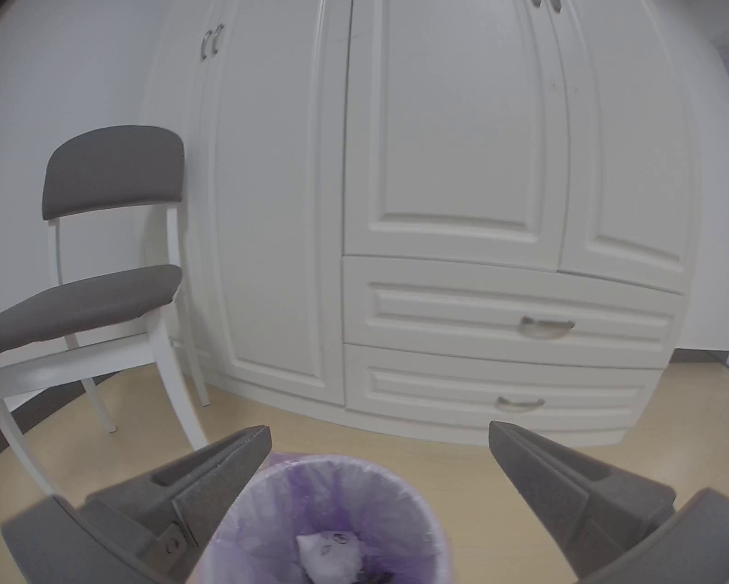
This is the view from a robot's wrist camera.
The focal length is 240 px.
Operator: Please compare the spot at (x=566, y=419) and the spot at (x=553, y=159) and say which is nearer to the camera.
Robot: the spot at (x=553, y=159)
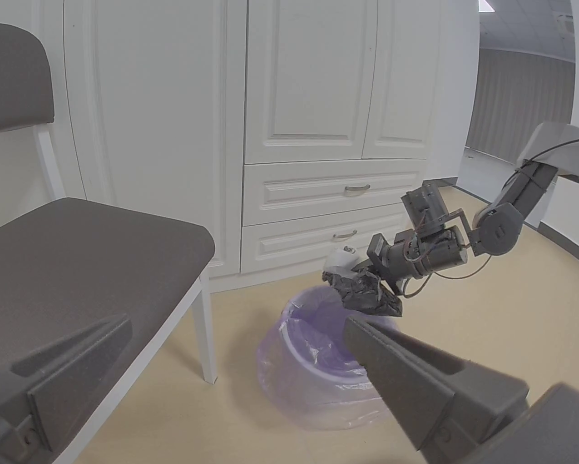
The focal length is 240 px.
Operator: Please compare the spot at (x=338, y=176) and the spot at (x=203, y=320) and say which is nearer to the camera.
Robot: the spot at (x=203, y=320)
